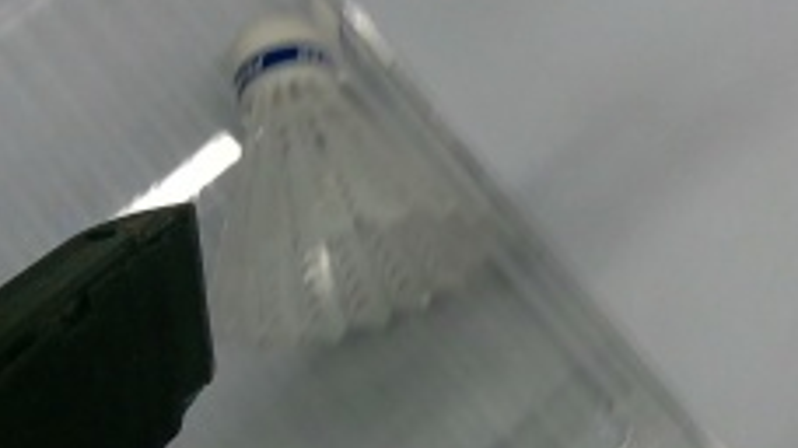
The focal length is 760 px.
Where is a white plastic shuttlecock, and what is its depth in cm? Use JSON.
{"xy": [355, 232], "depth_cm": 20.6}
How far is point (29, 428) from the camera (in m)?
0.061
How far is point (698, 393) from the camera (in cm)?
20.6
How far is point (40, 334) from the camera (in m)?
0.063
